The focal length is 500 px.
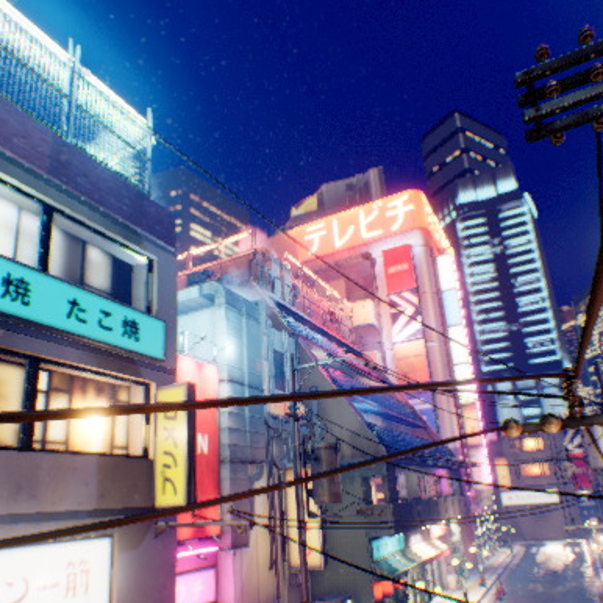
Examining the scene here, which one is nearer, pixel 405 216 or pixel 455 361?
pixel 455 361

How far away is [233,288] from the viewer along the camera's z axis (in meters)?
26.4

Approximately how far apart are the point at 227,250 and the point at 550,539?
188ft

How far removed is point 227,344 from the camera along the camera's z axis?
50.2 feet

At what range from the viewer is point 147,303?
11.6 metres

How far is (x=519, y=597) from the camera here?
2622 cm

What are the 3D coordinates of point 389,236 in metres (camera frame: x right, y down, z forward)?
(8.25, -5.80, 47.46)

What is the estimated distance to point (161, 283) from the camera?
11811mm

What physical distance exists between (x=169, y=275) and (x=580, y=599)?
27.4 m

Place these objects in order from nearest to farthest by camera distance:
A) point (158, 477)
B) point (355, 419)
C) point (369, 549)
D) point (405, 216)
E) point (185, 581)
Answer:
point (158, 477), point (185, 581), point (369, 549), point (355, 419), point (405, 216)

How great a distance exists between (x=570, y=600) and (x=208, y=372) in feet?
77.6

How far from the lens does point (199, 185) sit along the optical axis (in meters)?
81.0

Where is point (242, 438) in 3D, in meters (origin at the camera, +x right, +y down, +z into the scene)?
(-1.86, 4.39, 15.52)

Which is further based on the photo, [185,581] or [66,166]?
[185,581]

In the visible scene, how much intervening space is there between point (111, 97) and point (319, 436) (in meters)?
14.9

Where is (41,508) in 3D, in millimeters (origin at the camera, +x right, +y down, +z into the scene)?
(-4161, 3333, 7717)

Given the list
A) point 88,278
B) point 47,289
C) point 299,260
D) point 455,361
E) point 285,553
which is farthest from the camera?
point 299,260

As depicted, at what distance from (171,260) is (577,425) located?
1022 cm

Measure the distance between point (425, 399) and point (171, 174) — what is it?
57.6 m

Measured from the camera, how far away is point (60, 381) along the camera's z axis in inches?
369

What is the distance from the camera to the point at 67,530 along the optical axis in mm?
2021

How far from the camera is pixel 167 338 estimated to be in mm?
11502

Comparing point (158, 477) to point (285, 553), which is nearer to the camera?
point (158, 477)
